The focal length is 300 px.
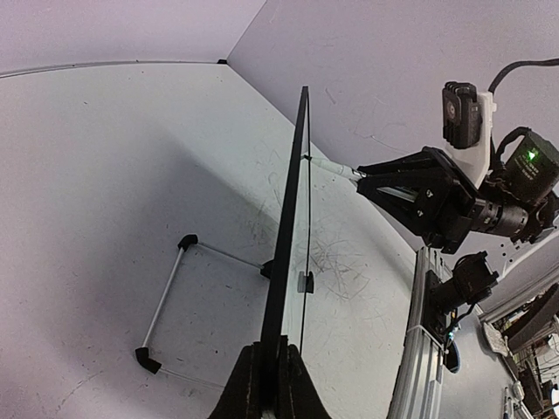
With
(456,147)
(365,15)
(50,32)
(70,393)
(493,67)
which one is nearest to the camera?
(70,393)

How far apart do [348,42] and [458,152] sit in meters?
0.541

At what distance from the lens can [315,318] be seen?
363 millimetres

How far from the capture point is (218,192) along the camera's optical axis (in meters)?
0.410

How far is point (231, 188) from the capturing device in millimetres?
433

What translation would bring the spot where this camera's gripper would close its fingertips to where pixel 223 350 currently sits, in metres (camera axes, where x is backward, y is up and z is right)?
(-0.171, -0.091, -0.048)

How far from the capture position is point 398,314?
1.562 feet

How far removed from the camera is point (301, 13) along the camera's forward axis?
2.176 feet

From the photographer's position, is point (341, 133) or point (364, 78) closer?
point (364, 78)

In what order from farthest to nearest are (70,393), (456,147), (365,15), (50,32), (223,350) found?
(365,15), (50,32), (223,350), (456,147), (70,393)

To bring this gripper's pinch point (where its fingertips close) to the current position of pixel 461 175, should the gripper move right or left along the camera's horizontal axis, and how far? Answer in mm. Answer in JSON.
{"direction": "right", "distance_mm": 170}

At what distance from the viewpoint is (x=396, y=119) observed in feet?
2.136

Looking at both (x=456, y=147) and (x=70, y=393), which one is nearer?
(x=70, y=393)

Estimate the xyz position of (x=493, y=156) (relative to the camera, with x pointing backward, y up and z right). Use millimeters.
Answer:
(-235, 47, 219)

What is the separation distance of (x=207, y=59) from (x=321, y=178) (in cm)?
46.3

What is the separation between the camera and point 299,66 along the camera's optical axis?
71.9cm

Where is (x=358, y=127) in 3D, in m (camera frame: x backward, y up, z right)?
(-0.704, 0.189, 0.215)

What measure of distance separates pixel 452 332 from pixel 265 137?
567mm

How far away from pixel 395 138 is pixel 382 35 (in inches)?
10.02

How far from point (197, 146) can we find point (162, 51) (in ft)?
1.034

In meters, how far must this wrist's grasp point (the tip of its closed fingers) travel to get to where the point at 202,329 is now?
0.200

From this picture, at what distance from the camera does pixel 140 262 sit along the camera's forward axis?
274 mm

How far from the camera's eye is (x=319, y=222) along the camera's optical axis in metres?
0.511

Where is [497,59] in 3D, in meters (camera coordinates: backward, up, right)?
(-0.483, 0.326, 0.510)

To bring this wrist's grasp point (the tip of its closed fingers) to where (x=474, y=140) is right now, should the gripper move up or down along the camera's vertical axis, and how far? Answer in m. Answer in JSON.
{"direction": "up", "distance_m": 0.106}

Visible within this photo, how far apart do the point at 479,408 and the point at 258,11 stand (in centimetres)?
112.8

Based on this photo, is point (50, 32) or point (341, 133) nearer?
point (50, 32)
